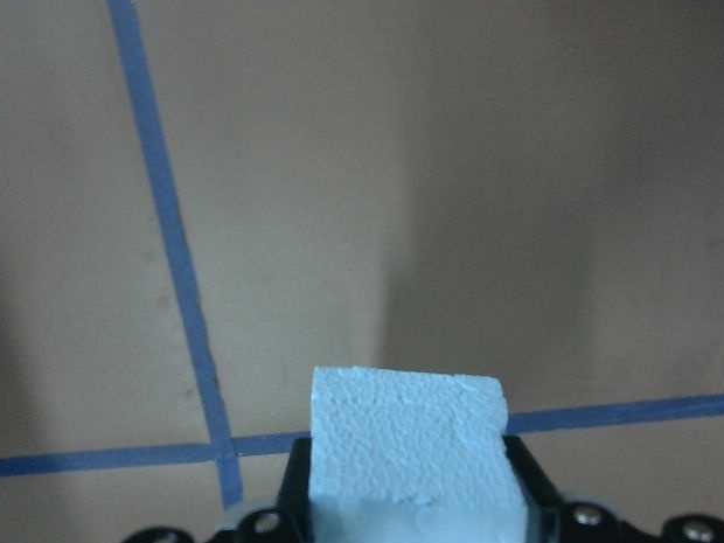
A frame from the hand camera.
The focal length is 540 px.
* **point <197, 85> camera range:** 20.8 cm
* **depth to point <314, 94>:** 20.5 cm
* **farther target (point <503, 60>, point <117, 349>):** point <117, 349>
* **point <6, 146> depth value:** 22.0 cm
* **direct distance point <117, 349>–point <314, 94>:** 13.9 cm
